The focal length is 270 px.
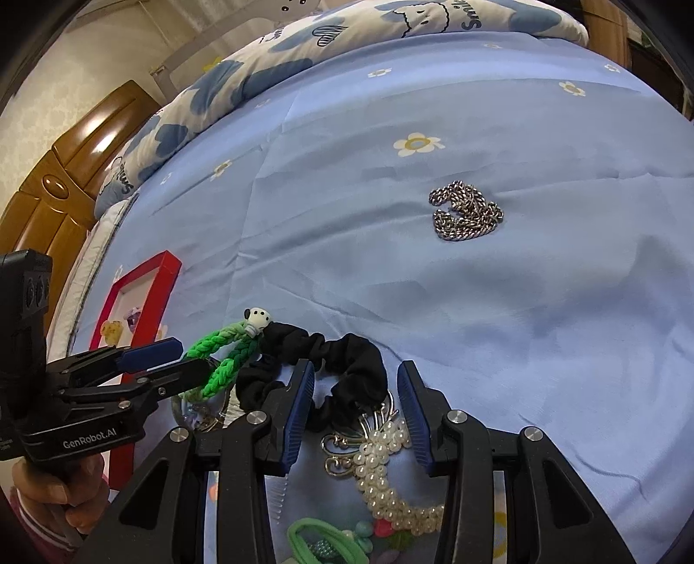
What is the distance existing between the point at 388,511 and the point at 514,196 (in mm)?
210

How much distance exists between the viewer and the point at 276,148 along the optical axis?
321mm

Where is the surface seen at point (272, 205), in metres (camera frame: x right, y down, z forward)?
(-0.081, -0.094, 0.252)

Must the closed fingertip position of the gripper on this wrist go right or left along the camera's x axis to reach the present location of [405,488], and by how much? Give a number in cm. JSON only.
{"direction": "right", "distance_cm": 2.3}

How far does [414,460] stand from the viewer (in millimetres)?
107

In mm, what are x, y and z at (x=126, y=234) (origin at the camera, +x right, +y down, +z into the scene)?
(-599, -170, 503)

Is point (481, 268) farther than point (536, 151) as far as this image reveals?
No

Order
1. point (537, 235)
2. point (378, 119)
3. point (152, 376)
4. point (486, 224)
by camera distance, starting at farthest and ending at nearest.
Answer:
point (378, 119)
point (486, 224)
point (537, 235)
point (152, 376)

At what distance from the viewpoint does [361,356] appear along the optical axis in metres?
0.13

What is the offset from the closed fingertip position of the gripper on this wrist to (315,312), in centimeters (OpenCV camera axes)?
(-2.5, -2.7, 4.4)

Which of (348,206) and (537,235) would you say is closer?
(537,235)

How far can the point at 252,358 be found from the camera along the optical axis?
0.17 m

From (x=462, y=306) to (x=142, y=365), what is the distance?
229 mm

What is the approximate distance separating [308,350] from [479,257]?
0.11 metres

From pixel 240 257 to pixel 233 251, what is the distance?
0.056ft

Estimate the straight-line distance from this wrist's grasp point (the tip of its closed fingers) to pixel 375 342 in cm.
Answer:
2.4

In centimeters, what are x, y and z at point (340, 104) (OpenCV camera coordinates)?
(-1.9, -29.8, 33.3)

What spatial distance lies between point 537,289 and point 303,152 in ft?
0.94

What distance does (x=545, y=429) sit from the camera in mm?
89

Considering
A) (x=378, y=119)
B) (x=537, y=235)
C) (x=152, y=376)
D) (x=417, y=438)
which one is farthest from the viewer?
(x=378, y=119)

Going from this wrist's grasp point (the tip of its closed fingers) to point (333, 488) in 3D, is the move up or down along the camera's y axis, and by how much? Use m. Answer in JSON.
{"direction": "down", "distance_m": 0.062}

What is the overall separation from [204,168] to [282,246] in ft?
1.23

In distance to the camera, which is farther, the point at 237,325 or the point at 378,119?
the point at 378,119

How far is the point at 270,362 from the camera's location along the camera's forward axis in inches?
5.94

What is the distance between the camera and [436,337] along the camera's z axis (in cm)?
13.5

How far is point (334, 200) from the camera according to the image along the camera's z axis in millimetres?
222

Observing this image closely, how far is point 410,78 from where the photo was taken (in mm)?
316
